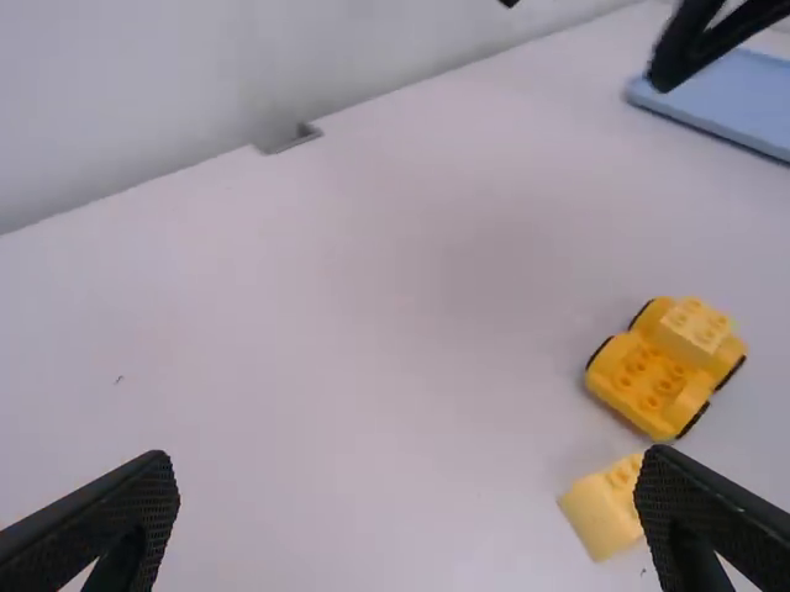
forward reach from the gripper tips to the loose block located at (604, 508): 8.7 cm
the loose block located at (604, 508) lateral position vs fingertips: 9.2 cm to the right
